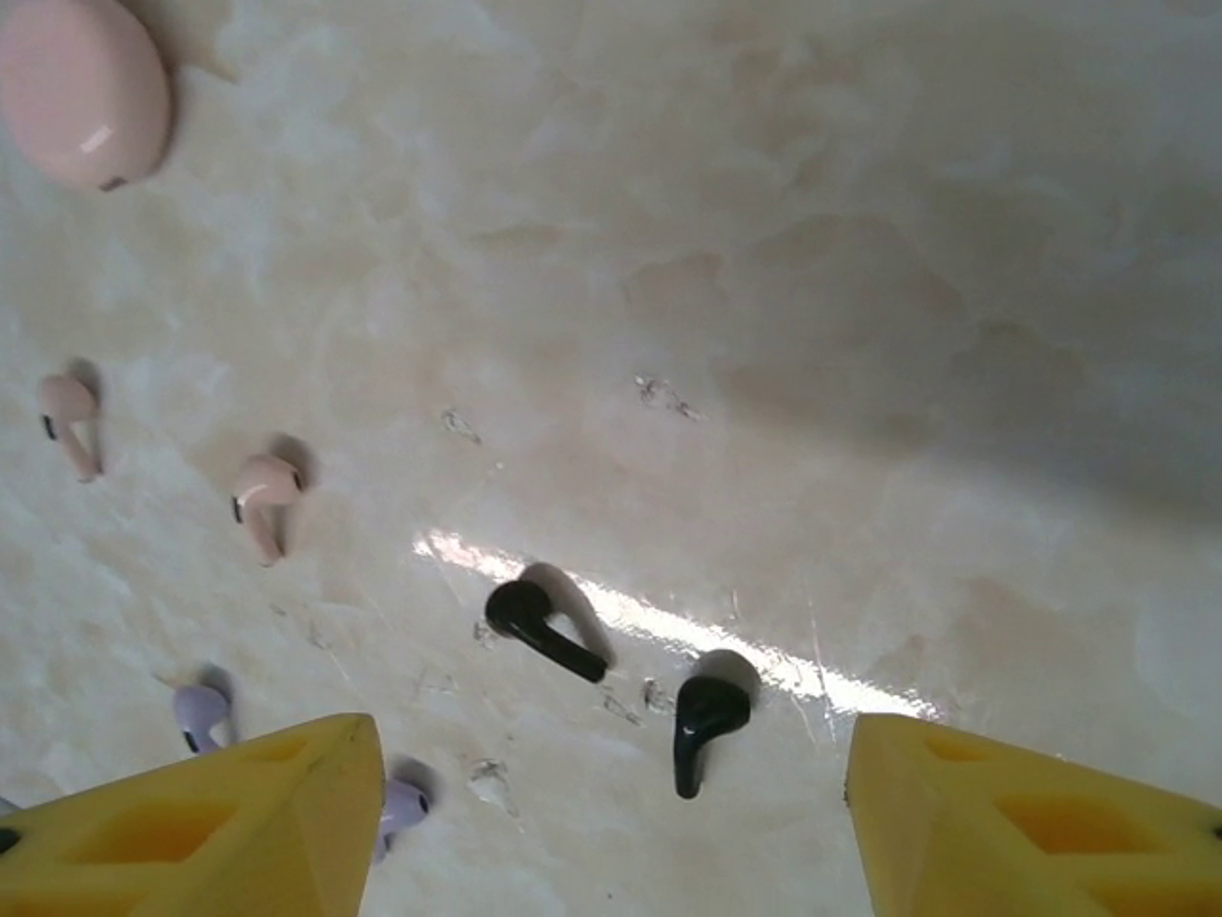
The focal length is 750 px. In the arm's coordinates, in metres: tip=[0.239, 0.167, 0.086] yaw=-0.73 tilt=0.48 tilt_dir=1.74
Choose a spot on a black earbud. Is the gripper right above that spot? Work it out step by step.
Black earbud: pixel (520, 610)
Going straight down, the gripper lands at: (747, 576)
Gap right in the picture ≈ -0.051 m
Gap up in the picture ≈ -0.011 m
Picture right, in the arm's axes = (cos(yaw), sin(yaw)) = (cos(-0.73), sin(-0.73)) = (0.745, -0.667)
Picture up, in the arm's axes = (-sin(yaw), cos(yaw)) = (0.667, 0.745)
Move = gap right · picture right + gap up · picture up = -0.051 · (0.745, -0.667) + (-0.011) · (0.667, 0.745) = (-0.045, 0.026) m
New position = tip + move = (0.239, 0.167) + (-0.045, 0.026) = (0.194, 0.193) m
Distance to move = √((-0.045)² + 0.026²) = 0.052 m
Lined up (within 0.02 m)? 0.052 ≥ 0.02, so no
